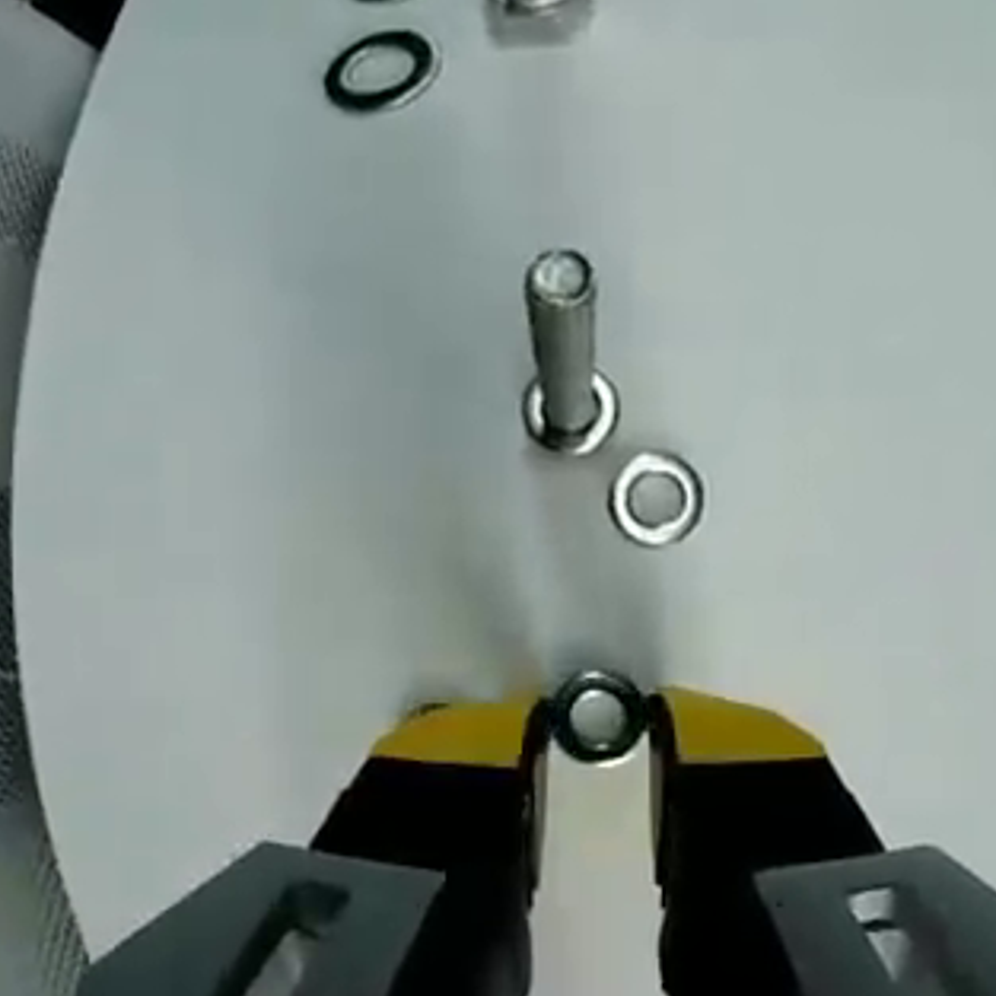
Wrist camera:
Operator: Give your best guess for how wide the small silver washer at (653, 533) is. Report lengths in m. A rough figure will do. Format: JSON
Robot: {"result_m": 0.02}
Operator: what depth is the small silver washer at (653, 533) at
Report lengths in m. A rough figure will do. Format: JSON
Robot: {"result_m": 0.13}
